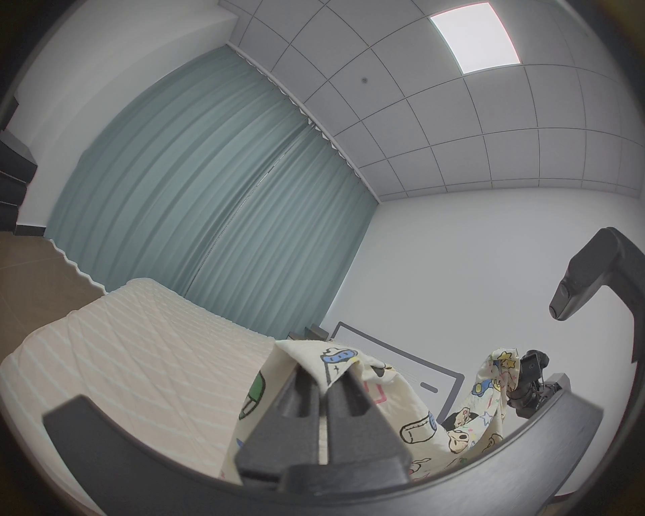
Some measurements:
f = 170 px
Judging by eye, point (425, 245) is 1.83 metres from the camera.
Point (365, 238) appears at a camera distance of 2.65 metres.
Along the camera's viewing axis, point (286, 216) is 1.90 metres out.
Measured in 3D, the distance from point (259, 174) to point (455, 138) is 2.11 metres.
Point (454, 365) and point (249, 260) differ in depth, and the closer of them is point (454, 365).
In camera coordinates, point (259, 174) has a depth of 1.66 metres.
The Euclidean distance from point (286, 216) to point (365, 238) measures 1.32 metres.
The camera is separated from point (455, 138) by 1.31 metres.
